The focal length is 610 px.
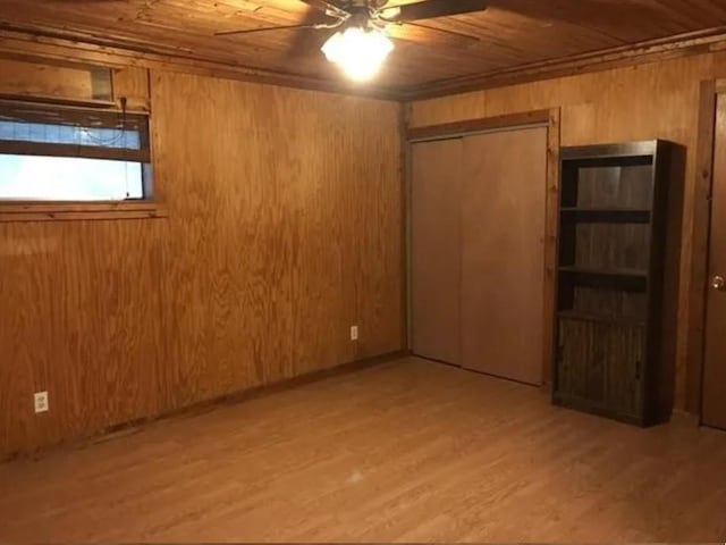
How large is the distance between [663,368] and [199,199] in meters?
3.15

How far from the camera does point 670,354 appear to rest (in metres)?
3.81

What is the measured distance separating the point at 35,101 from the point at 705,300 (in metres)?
3.98

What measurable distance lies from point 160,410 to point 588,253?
3.01 metres

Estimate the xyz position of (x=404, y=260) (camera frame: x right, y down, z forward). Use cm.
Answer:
(36, -10, 534)

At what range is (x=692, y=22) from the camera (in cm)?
324

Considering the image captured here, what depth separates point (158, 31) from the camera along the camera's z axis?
128 inches

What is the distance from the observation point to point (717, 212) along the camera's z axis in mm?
3529

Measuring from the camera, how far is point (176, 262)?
153 inches

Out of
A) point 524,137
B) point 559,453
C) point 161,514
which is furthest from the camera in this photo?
point 524,137

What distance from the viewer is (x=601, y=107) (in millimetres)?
3980

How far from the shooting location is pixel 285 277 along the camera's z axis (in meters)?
4.48

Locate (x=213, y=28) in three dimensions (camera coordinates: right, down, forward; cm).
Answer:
(-79, -129, 322)

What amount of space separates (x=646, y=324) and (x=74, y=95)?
11.7 feet

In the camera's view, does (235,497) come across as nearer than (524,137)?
Yes

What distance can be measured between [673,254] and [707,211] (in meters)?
0.32

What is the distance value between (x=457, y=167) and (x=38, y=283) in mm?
3106

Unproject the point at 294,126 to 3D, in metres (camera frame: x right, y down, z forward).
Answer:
(-0.50, -1.06, 4.43)

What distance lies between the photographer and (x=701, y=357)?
3.66m

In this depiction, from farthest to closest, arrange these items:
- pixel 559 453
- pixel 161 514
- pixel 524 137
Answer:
1. pixel 524 137
2. pixel 559 453
3. pixel 161 514

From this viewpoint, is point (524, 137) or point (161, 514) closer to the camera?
point (161, 514)

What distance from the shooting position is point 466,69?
14.2ft

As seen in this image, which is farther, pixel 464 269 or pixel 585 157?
pixel 464 269
